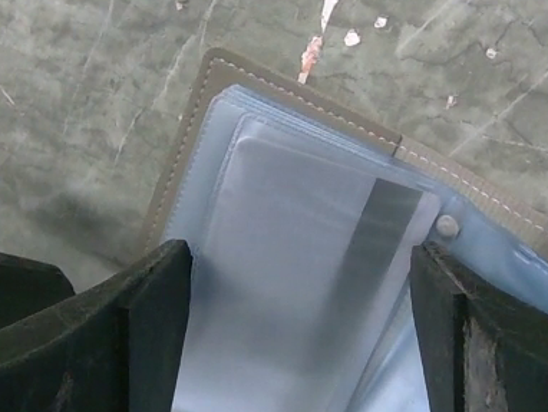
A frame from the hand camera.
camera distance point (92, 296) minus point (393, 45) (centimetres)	-3
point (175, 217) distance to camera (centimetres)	18
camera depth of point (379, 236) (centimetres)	15
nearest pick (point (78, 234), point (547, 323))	point (547, 323)
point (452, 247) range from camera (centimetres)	14
